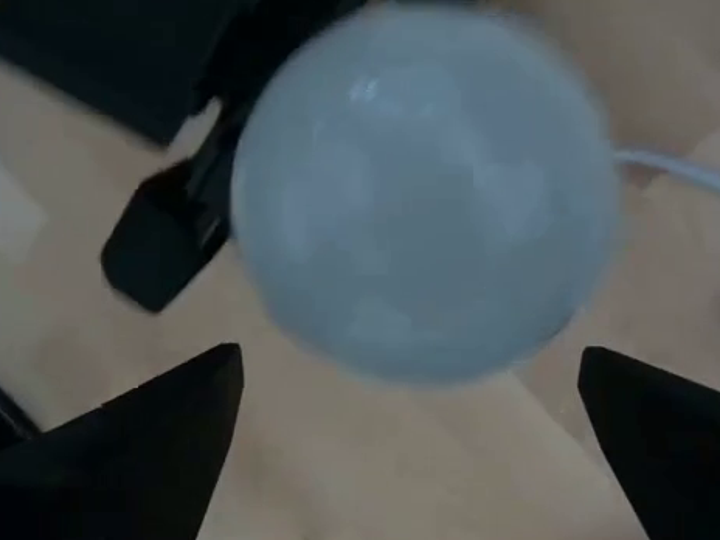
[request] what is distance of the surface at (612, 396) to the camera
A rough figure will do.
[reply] ~9 centimetres
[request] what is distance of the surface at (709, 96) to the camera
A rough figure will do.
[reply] ~17 centimetres
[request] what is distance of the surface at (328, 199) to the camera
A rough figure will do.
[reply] ~7 centimetres
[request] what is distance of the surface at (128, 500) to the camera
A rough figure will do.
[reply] ~6 centimetres
